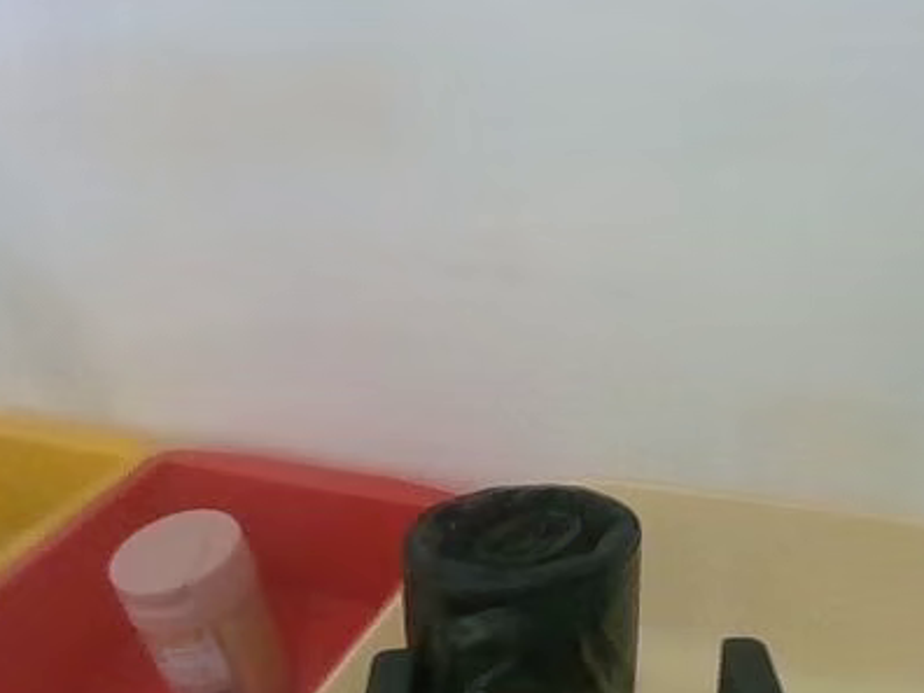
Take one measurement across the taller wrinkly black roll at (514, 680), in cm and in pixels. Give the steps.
True span ≈ 3.6 cm
Endpoints: (430, 680), (633, 680)
Span in pixels = 633 − 430 = 203 px
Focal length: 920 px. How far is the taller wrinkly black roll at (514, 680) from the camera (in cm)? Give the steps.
Distance from the camera = focal length × true span ÷ span in pixels = 920 × 3.6 ÷ 203 = 16.3 cm
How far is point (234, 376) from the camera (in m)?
0.430
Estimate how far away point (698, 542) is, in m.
0.353
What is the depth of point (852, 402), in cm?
30.2
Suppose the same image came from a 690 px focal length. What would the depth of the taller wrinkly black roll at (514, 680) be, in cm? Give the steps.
Distance from the camera = focal length × true span ÷ span in pixels = 690 × 3.6 ÷ 203 = 12.2 cm
